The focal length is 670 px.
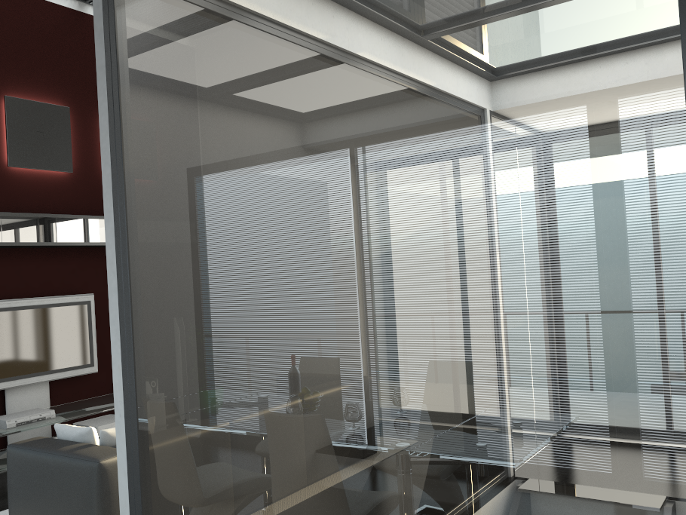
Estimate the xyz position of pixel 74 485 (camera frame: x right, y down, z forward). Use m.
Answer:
(-1.44, 1.22, 3.56)

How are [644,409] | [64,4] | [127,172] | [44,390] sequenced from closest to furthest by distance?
1. [644,409]
2. [127,172]
3. [44,390]
4. [64,4]

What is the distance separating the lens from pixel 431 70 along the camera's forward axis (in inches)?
60.4

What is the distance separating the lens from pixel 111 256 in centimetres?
220

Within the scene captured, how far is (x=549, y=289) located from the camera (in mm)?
1391

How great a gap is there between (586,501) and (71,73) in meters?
6.95

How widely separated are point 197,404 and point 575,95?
1344mm

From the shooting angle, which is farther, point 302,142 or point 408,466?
point 302,142

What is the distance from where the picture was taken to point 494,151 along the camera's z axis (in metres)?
1.45

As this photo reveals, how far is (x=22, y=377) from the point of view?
6.13 meters

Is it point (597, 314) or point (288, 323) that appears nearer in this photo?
point (597, 314)

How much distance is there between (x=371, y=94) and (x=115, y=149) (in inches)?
38.8

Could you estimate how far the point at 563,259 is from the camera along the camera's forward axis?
137 cm

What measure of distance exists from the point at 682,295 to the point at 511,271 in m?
0.33

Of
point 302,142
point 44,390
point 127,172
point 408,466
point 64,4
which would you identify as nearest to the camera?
point 408,466

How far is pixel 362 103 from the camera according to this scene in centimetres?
164

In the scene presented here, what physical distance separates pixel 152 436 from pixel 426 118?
132cm

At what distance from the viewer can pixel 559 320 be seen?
1.38 meters

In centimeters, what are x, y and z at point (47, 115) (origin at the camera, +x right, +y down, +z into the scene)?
(-295, -142, 665)

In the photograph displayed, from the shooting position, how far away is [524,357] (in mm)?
1424

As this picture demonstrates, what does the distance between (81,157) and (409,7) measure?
20.3 feet

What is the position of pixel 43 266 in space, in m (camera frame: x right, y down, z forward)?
(-2.95, 0.09, 6.57)

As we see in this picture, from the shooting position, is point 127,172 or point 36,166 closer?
point 127,172
